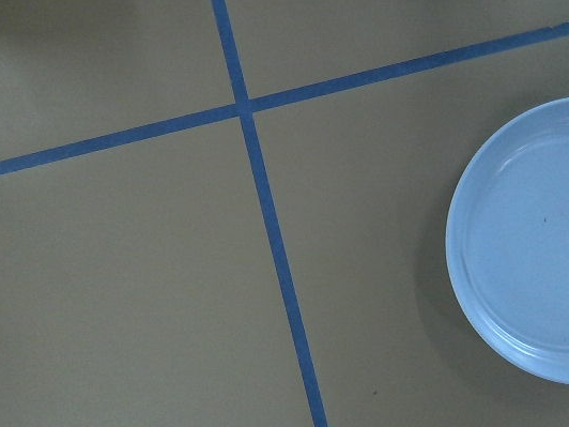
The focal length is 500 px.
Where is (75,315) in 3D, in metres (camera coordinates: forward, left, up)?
(0.373, 0.157, -0.076)

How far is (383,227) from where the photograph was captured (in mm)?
371

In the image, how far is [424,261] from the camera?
1.217ft

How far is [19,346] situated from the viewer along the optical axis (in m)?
0.373

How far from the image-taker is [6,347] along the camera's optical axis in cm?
37.3

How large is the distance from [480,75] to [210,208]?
22.4 centimetres

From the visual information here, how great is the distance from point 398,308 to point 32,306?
0.274m

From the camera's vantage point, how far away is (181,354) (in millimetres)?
371

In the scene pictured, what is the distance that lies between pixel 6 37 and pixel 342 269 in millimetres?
304

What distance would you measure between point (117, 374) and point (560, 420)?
0.336 m

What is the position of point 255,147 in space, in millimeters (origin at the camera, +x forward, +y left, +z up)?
(371, 22, 49)

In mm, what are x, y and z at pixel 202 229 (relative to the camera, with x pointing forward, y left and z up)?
(372, 61, -12)

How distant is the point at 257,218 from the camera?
1.217 ft

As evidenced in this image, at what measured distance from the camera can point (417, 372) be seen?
37.0 centimetres

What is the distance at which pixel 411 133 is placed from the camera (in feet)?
1.216

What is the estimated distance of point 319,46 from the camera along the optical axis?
0.371m

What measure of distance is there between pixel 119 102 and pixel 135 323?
6.52 inches

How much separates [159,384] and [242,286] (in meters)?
0.097
